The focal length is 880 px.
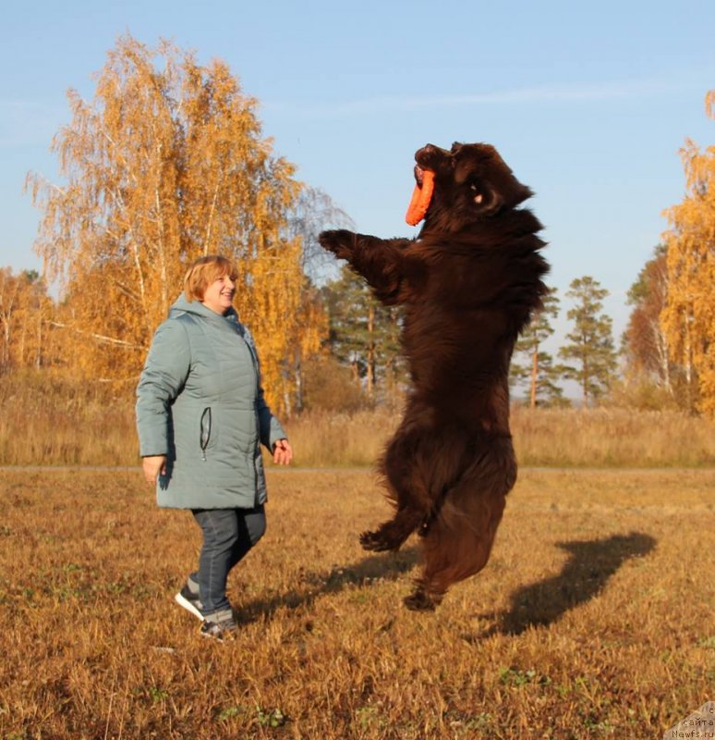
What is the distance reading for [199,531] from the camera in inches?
335

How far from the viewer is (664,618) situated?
18.0 ft

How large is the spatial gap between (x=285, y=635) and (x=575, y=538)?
502 cm

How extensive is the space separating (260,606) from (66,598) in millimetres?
1177

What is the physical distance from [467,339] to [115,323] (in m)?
21.6

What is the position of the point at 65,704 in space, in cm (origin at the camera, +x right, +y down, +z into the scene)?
(-119, 136, 357)

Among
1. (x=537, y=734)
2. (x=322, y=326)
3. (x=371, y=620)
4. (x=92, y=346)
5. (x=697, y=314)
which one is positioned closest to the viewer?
(x=537, y=734)

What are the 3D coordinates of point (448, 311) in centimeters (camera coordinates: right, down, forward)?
(40, -26, 386)

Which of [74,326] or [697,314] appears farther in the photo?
[74,326]

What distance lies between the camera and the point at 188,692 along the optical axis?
149 inches

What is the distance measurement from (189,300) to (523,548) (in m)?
4.70

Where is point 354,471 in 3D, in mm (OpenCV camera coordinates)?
(-64, 2004, 17391)

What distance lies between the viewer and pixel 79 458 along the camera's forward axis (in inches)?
692

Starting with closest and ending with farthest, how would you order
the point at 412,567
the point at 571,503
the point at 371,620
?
the point at 371,620, the point at 412,567, the point at 571,503

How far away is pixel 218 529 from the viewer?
460 centimetres

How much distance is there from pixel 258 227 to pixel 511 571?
18722 mm

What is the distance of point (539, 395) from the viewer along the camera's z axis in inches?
2096

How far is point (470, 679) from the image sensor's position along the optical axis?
412 cm

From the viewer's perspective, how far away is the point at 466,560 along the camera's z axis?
12.6ft

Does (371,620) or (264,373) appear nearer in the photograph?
(371,620)

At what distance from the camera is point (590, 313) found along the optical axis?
52844 mm

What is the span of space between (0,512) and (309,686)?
6.65 meters

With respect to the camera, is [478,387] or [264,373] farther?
[264,373]
